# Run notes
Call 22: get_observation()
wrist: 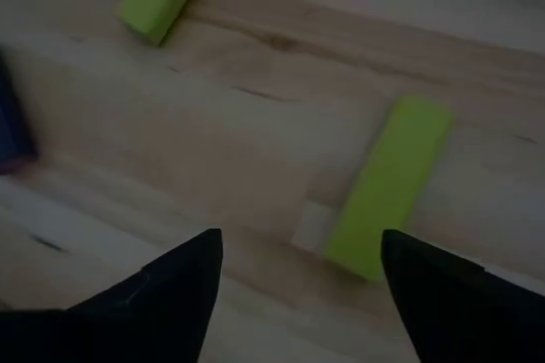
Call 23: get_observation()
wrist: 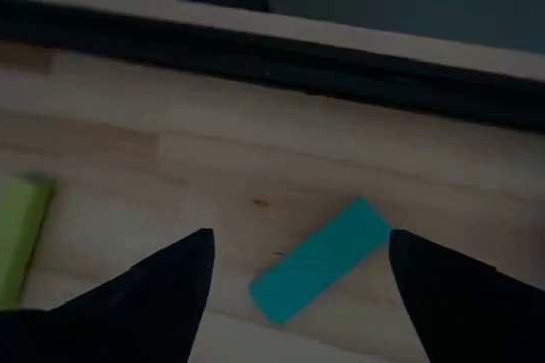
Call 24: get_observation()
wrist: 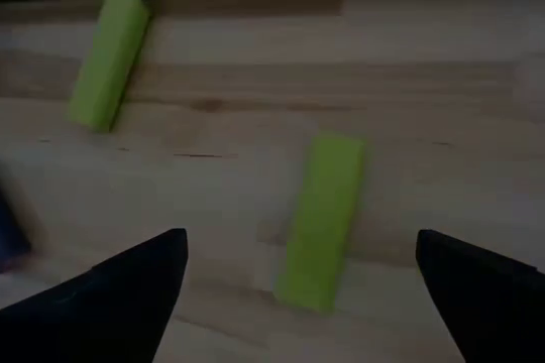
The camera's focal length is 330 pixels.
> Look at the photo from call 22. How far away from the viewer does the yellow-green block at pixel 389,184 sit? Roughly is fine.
131 mm
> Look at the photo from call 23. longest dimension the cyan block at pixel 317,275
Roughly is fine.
77 mm
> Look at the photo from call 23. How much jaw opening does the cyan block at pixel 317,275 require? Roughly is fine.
26 mm
